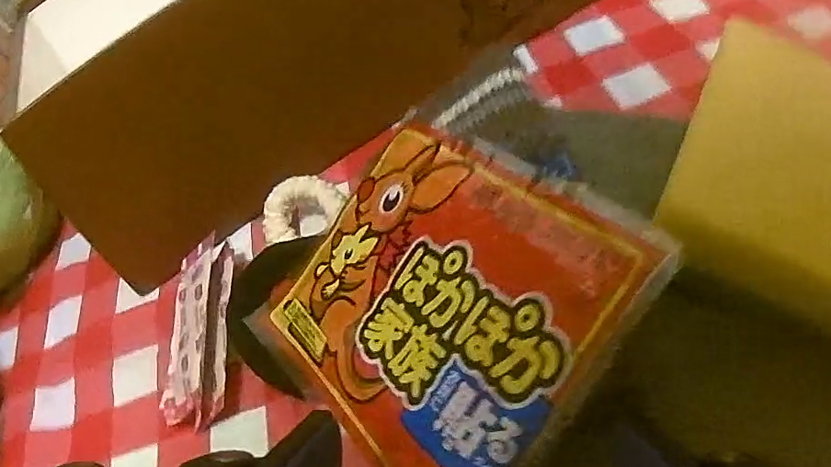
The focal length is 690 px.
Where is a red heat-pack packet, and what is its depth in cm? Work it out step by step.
Location: (461, 319)
Edge pixels: (362, 444), (548, 179)
Span in pixels = √((548 − 362)² + (444 − 179)²) = 324 px
True span ≈ 10.4 cm
Distance = focal length × true span / span in pixels = 690 × 10.4 / 324 = 22.1 cm
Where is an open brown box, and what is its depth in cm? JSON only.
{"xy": [332, 43], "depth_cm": 30.7}
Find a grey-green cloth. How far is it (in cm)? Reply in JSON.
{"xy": [754, 398], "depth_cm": 19.5}
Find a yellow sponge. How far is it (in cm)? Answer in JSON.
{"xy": [775, 189], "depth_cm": 19.7}
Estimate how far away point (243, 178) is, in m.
0.321
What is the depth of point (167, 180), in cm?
29.7
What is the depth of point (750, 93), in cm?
21.9
